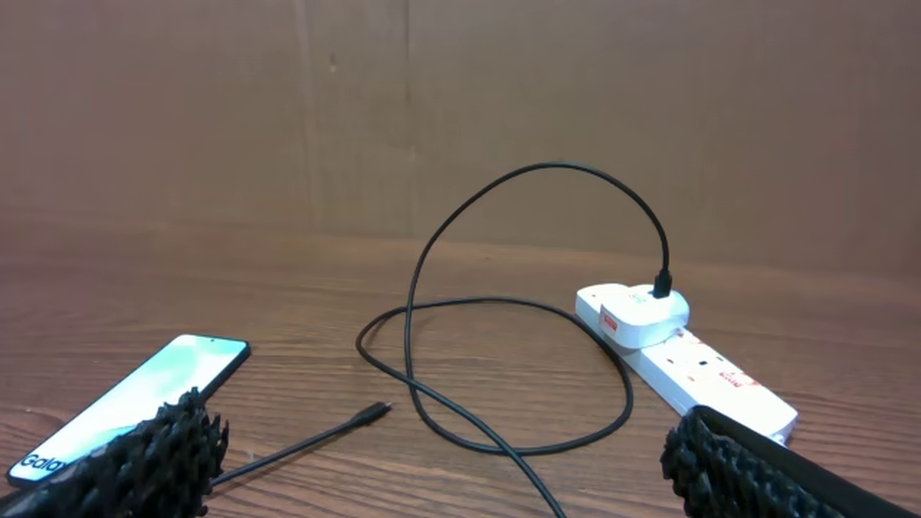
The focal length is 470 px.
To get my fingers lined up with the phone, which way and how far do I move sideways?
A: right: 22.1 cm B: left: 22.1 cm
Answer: B
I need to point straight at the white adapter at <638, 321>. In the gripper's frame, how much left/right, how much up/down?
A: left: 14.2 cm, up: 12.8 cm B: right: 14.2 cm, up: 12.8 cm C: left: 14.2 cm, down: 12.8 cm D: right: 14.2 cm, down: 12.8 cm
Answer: D
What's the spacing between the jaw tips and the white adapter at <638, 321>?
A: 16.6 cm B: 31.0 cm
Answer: B
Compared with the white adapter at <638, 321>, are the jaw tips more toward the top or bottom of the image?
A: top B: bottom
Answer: B
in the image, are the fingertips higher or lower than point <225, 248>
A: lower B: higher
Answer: A
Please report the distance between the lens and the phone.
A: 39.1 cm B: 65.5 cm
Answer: A
